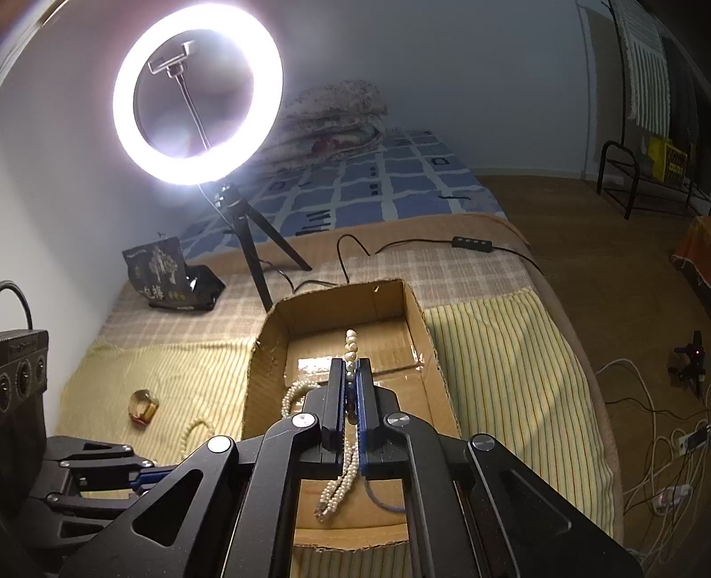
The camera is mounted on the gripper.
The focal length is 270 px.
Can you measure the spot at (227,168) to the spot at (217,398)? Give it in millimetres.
Straight line: 304 mm.
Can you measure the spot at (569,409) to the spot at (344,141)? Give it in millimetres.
Straight line: 1074 mm.
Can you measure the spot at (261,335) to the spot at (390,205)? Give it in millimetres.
Straight line: 464 mm.
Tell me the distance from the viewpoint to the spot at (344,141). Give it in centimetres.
The spot at (344,141) sits about 95.3 cm away.
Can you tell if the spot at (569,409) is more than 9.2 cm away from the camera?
Yes.
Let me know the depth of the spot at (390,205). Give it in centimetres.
Roughly 62.3 cm.
